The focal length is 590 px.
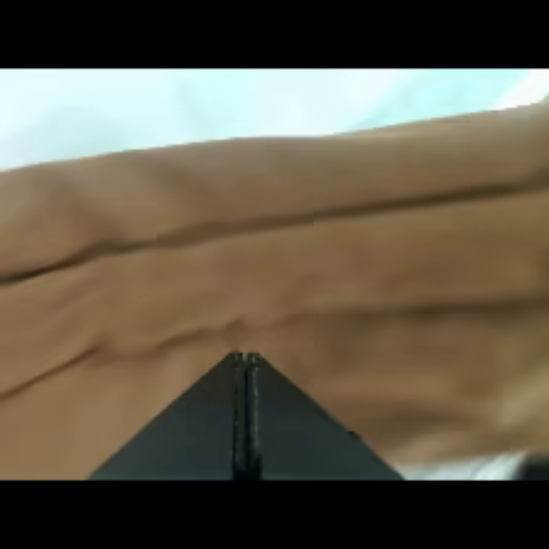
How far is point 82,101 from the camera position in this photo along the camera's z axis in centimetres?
26.6

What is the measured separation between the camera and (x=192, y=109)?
30.0 cm

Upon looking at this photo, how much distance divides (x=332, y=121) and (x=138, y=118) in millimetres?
132

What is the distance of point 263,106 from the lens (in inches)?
12.89

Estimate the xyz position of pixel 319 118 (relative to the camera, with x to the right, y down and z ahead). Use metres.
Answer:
(0.038, -0.100, 0.355)

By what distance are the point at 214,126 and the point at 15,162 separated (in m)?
0.105

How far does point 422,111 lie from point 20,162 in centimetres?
28.6

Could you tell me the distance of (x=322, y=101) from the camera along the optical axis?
0.355 m

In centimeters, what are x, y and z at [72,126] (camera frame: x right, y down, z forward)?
(-8.2, -7.0, 26.2)

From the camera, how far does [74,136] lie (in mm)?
263

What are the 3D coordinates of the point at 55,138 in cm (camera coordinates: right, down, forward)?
(-8.8, -6.4, 25.8)

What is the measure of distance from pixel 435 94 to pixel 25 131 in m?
0.298

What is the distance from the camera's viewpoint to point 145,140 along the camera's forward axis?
0.933 ft

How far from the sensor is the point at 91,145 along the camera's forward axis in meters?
0.268

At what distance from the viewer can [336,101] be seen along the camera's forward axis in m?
0.363

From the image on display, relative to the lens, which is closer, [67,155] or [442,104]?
[67,155]

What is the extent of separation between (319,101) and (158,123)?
0.113 meters

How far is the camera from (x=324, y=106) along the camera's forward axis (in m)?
0.357

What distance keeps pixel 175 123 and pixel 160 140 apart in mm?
13

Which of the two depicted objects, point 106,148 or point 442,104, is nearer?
point 106,148

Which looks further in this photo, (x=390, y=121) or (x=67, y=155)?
(x=390, y=121)
